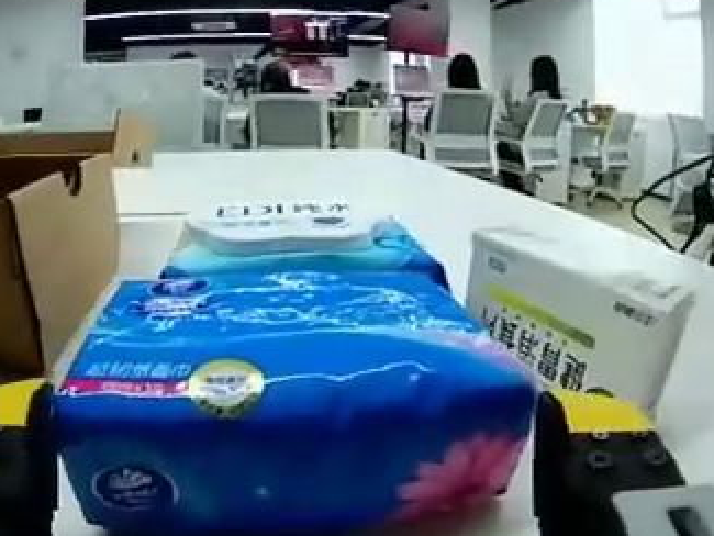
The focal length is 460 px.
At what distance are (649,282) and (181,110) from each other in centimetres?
118.5

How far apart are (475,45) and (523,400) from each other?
5728 millimetres

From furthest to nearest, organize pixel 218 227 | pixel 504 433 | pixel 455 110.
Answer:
pixel 455 110
pixel 218 227
pixel 504 433

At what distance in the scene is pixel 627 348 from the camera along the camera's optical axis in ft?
0.524

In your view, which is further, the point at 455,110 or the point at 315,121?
the point at 455,110

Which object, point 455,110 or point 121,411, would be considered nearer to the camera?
point 121,411

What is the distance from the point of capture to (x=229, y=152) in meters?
1.004

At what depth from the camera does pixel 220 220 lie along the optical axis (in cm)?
22.8

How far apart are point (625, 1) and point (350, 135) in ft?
11.455

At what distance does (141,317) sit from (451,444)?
0.352 ft

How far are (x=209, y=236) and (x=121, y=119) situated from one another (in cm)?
17.3

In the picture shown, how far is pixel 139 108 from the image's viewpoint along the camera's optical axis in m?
1.076

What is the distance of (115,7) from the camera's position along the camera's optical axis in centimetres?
385.1

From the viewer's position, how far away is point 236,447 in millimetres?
106

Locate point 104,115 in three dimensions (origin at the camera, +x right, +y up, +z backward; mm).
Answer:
(-670, 396, -1050)

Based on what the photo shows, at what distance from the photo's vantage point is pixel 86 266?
9.74 inches

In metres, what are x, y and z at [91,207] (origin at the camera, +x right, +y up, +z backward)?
(-0.166, 0.034, -0.255)

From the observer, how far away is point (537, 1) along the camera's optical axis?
184.72 inches

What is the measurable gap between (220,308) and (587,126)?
4656 millimetres

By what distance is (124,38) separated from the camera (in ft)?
13.098

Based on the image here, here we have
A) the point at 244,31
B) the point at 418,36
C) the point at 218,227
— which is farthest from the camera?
the point at 244,31

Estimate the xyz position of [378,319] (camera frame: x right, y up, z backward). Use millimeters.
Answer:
(8, -17, -155)

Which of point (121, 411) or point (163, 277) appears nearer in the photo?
point (121, 411)
